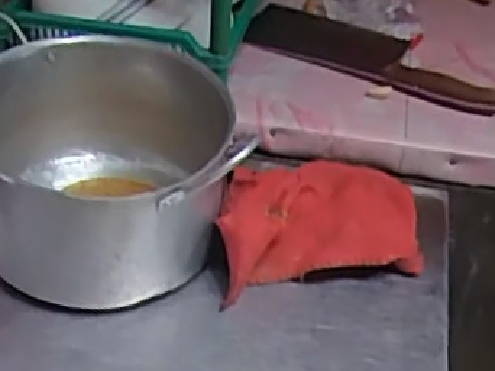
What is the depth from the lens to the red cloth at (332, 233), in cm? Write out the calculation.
Edges: (216, 227), (417, 227)
True span across the line of sight: about 17.9 cm
Span in the image = 417 - 216 = 201 px
Focal length: about 810 px
Distance = focal length * true span / span in the image = 810 * 17.9 / 201 = 72.1 cm
